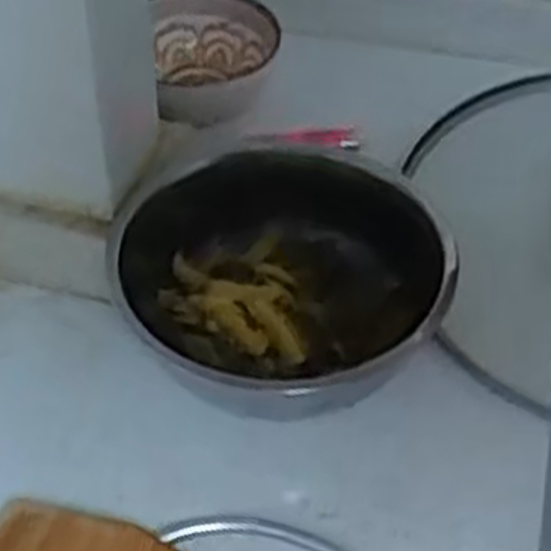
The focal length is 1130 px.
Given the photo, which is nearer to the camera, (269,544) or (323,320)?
(269,544)

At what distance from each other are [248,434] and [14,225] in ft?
0.583

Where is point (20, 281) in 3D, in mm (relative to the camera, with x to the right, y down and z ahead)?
(-152, 4, 676)

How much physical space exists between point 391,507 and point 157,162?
0.237 meters

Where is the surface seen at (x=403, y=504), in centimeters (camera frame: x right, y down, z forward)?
(6.5, 11.6, 57.5)

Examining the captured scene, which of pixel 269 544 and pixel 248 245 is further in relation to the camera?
pixel 248 245

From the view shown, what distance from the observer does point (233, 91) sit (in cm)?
76.0

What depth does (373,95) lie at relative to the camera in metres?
0.912

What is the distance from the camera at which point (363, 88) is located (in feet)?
2.990

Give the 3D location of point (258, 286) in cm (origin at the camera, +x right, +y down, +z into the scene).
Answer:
(-0.9, 0.6, 63.3)

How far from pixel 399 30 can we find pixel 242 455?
0.410m

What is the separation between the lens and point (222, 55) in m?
0.794

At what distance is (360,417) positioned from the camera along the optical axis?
1.972 feet

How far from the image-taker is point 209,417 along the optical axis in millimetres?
599

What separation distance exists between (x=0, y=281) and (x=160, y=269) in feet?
0.325

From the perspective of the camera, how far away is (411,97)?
0.897m

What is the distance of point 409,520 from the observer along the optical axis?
56.9cm

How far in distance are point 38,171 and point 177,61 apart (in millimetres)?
208

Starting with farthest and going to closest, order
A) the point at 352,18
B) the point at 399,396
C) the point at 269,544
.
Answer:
the point at 352,18 → the point at 399,396 → the point at 269,544

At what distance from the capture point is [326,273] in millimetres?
653

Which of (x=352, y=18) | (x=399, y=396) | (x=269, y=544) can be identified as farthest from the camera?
(x=352, y=18)

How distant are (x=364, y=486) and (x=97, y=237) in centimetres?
19.9
